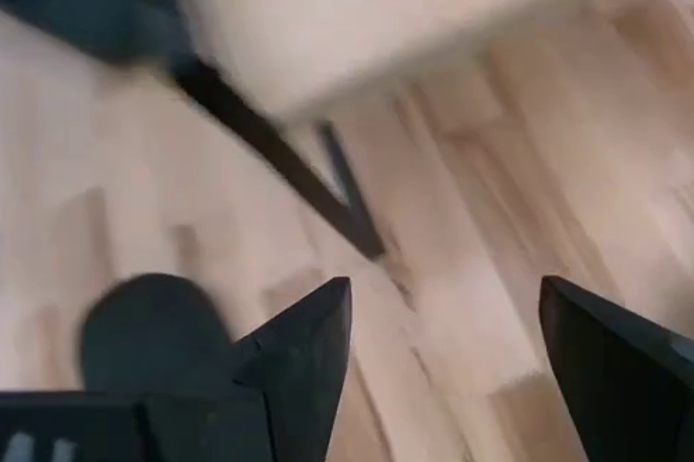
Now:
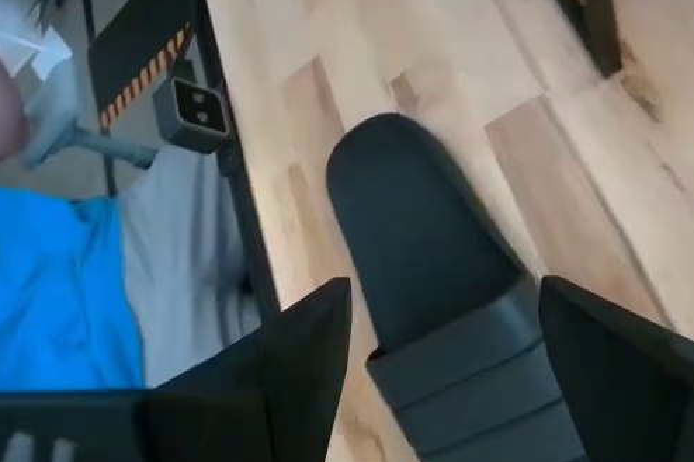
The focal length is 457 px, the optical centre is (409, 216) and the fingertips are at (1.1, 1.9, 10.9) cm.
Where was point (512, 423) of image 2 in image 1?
out of view
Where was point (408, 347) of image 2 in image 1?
out of view
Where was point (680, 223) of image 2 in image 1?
[423, 409]
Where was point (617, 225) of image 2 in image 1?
[376, 417]
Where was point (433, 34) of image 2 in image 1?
[223, 189]
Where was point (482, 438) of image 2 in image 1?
out of view
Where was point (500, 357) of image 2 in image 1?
out of view
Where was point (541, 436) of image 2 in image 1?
out of view
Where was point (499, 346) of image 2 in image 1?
out of view
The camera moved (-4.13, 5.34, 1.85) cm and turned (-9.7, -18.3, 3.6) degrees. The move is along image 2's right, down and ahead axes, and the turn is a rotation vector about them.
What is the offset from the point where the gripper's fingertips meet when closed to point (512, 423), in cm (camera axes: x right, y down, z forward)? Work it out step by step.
In image 1: out of view, so can't triangulate
Estimated depth ≈ 18.4 cm
Right of the camera = (x − centre x) × depth ÷ focal length = (512 − 409) × 18.4 ÷ 457 = 4.1 cm
Down from the camera = (y − centre y) × depth ÷ focal length = (423 − 216) × 18.4 ÷ 457 = 8.3 cm
From the fingertips = (right, down, depth) − fingertips = (4.1, 8.3, 18.4) − (1.1, 1.9, 10.9) = (3.0, 6.4, 7.5) cm
Between the fingers? no
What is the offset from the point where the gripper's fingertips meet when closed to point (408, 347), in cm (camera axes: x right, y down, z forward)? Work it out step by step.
In image 1: out of view, so can't triangulate
Estimated depth ≈ 20.0 cm
Right of the camera = (x − centre x) × depth ÷ focal length = (408 − 409) × 20.0 ÷ 457 = 0.0 cm
Down from the camera = (y − centre y) × depth ÷ focal length = (347 − 216) × 20.0 ÷ 457 = 5.7 cm
From the fingertips = (right, down, depth) − fingertips = (0.0, 5.7, 20.0) − (1.1, 1.9, 10.9) = (-1.1, 3.8, 9.1) cm
Between the fingers? no
